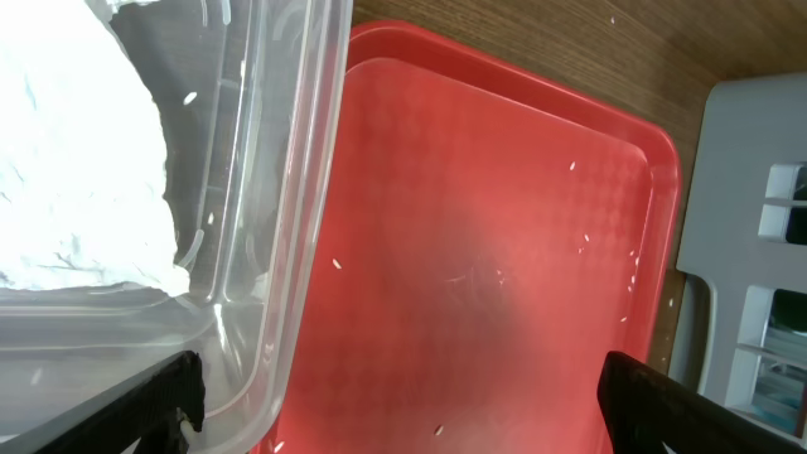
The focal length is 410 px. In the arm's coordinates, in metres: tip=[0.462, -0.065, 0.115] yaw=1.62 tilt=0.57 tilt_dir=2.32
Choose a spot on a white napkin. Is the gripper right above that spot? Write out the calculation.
White napkin: at (75, 164)
Spot straight below the gripper: (298, 276)
Gap right in the image ≈ -0.080 m
Gap up in the image ≈ 0.050 m
Image right, in the arm's axes = (cos(yaw), sin(yaw)) = (cos(1.62), sin(1.62)) = (-0.049, 0.999)
Image up, in the arm's axes = (-sin(yaw), cos(yaw)) = (-0.999, -0.049)
Move = gap right * image right + gap up * image up = -0.080 * (-0.049, 0.999) + 0.050 * (-0.999, -0.049) = (-0.046, -0.082) m
New position = tip + move = (0.462, -0.065) + (-0.046, -0.082) = (0.416, -0.147) m
Length of the move = sqrt((-0.046)^2 + (-0.082)^2) = 0.094 m
Lined up (within 0.02 m)? 0.094 >= 0.02, so no
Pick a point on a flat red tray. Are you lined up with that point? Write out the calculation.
Flat red tray: at (505, 252)
Spot straight below the gripper: (298, 276)
Gap right in the image ≈ 0.133 m
Gap up in the image ≈ 0.001 m
Image right, in the arm's axes = (cos(yaw), sin(yaw)) = (cos(1.62), sin(1.62)) = (-0.049, 0.999)
Image up, in the arm's axes = (-sin(yaw), cos(yaw)) = (-0.999, -0.049)
Move = gap right * image right + gap up * image up = 0.133 * (-0.049, 0.999) + 0.001 * (-0.999, -0.049) = (-0.008, 0.133) m
New position = tip + move = (0.462, -0.065) + (-0.008, 0.133) = (0.454, 0.068) m
Length of the move = sqrt((-0.008)^2 + 0.133^2) = 0.133 m
Lined up (within 0.02 m)? 0.133 >= 0.02, so no
